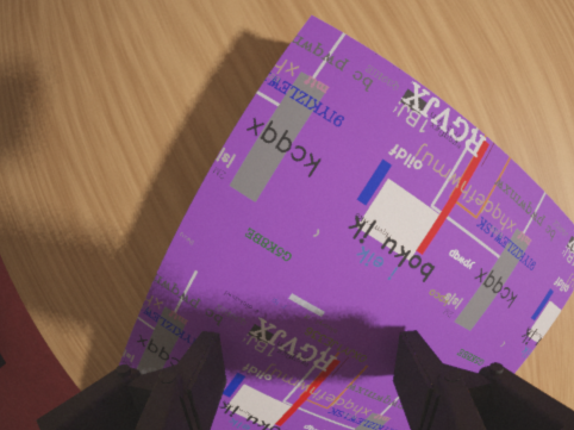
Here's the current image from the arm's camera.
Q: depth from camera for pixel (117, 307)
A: 14.3 centimeters
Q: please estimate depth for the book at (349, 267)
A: 10.2 centimeters
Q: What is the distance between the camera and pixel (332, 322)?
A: 10.6 centimeters
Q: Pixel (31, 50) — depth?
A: 12.2 centimeters
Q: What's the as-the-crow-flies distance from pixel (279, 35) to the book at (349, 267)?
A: 9.6 centimeters
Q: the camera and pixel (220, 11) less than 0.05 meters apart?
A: no
